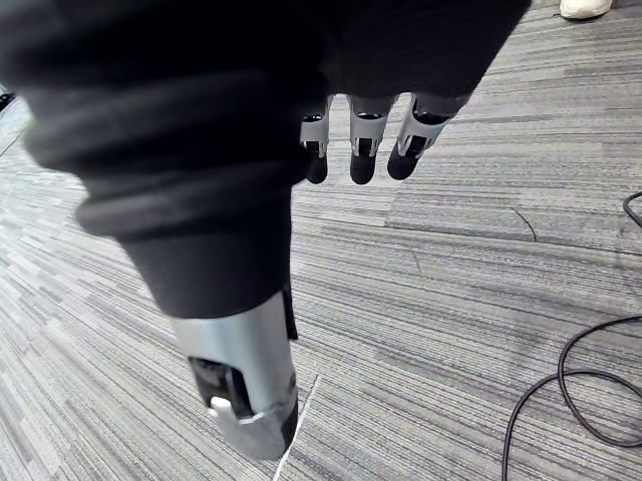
In the comparison between the spot at <50, 363> and the spot at <373, 96>, the closer to the camera is the spot at <373, 96>.
Looking at the spot at <454, 182> and the spot at <427, 326>, the one further back is the spot at <454, 182>.
A straight line from the spot at <454, 182> to the spot at <89, 332> would be 100.8 cm long.
The estimated depth of the spot at <568, 318> from the camera is 40.6 cm.
The z-distance from the camera to the spot at <89, 332> is 84.9 cm.
The estimated depth of the spot at <76, 257> from the camera is 111.7 cm.
The Euclidean distance from the spot at <50, 363> to the spot at <373, 96> measures 113.7 cm.
The Euclidean distance from the spot at <76, 257> to the spot at <427, 326> measures 123.1 cm.
